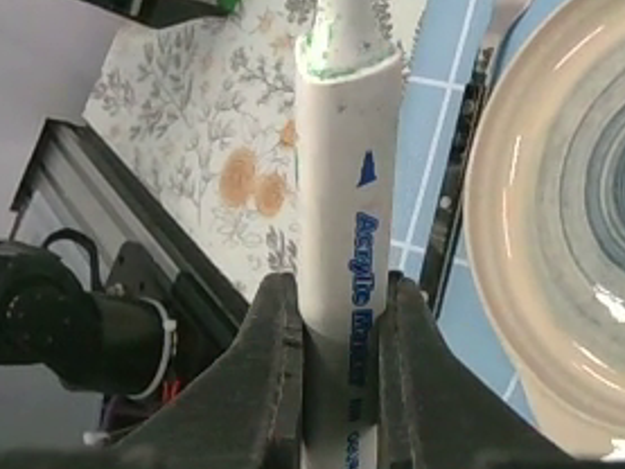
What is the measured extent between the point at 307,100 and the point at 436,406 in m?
0.038

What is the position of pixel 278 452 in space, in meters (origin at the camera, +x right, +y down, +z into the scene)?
(-0.003, 0.020, 0.081)

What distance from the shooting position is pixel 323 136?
105 millimetres

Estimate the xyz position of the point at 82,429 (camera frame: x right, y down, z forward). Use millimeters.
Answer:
(-168, 142, 666)

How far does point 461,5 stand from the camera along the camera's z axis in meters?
0.439

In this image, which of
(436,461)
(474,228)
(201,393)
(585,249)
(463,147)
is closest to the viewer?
(436,461)

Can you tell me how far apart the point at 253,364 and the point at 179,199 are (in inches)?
20.82

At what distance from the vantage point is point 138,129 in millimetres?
690

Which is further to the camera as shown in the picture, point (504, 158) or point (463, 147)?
point (463, 147)

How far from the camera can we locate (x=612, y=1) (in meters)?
0.353

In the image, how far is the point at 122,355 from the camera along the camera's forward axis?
551 millimetres

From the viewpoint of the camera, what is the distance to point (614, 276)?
1.116 feet

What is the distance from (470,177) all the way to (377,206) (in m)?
0.280

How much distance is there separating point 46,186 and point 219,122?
0.887ft

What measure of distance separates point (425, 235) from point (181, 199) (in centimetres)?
24.3

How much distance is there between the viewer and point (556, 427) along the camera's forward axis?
1.083 ft

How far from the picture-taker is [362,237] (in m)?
0.114

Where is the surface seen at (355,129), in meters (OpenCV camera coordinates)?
(0.005, -0.013, 0.105)

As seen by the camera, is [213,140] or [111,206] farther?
[111,206]

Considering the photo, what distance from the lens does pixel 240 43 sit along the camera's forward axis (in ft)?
1.977

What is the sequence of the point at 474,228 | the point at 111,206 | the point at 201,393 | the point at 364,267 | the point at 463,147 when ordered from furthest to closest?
1. the point at 111,206
2. the point at 463,147
3. the point at 474,228
4. the point at 364,267
5. the point at 201,393

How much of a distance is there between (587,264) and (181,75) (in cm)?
39.3

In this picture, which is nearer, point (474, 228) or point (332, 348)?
point (332, 348)
